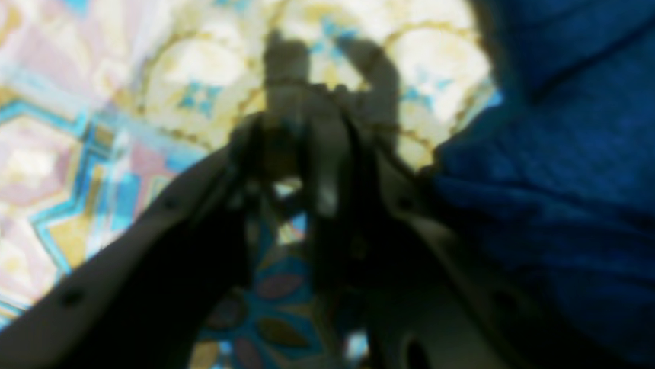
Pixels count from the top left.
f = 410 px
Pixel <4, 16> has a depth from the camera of 9.9 cm.
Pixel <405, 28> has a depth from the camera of 10.0 cm.
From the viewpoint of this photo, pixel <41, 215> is 11.8 cm away.
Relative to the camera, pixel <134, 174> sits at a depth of 11.4 cm.
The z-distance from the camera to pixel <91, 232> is 12.0 cm.
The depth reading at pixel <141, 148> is 11.1 cm.
